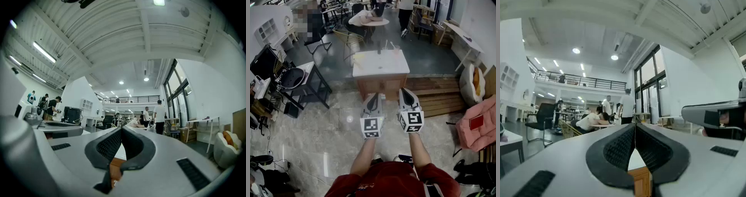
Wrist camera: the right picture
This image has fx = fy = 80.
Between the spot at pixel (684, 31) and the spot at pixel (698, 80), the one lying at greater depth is the spot at pixel (698, 80).
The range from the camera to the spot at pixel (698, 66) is 5.5 feet.
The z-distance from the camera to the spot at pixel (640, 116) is 9.3 feet.
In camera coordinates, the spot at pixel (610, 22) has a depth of 3.6 feet.
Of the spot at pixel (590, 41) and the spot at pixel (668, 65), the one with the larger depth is the spot at pixel (590, 41).
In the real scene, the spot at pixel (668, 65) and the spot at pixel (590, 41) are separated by 16.4 feet, point to point.
